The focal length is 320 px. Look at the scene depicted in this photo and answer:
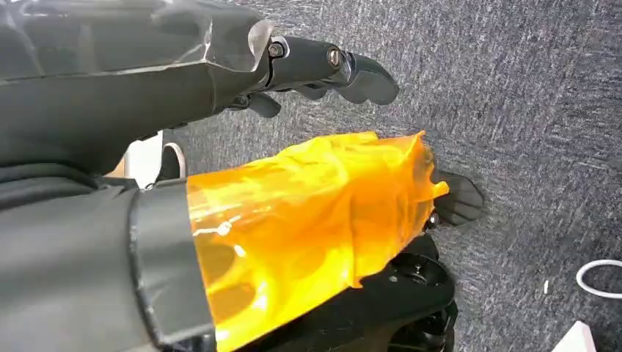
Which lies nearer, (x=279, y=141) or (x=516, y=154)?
(x=516, y=154)

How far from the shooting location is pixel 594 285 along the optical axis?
0.49 m

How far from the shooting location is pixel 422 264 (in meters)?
0.28

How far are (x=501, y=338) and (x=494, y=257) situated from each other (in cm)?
16.1

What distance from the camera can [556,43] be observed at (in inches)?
18.61

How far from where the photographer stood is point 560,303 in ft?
1.72

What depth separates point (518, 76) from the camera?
1.655 feet

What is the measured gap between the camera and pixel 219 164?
3.112ft

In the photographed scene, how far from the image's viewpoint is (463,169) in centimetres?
57.3

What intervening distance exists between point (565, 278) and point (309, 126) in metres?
0.57

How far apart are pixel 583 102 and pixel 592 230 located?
0.652 ft

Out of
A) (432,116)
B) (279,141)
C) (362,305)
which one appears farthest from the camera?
(279,141)

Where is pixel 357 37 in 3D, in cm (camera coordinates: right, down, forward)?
(8.5, -29.1, 64.7)

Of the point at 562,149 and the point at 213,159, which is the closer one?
the point at 562,149

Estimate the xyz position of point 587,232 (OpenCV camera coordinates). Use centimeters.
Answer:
(42.6, 8.7, 48.7)

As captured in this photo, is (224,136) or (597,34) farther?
(224,136)

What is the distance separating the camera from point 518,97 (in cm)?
50.9

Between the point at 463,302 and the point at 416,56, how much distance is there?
0.49m

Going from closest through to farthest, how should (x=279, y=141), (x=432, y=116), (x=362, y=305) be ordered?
(x=362, y=305)
(x=432, y=116)
(x=279, y=141)

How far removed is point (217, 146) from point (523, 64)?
773 millimetres

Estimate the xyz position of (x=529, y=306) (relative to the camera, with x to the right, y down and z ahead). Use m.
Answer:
(0.377, 0.227, 0.549)

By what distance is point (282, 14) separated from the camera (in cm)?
73.6

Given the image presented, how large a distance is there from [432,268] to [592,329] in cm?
44.9
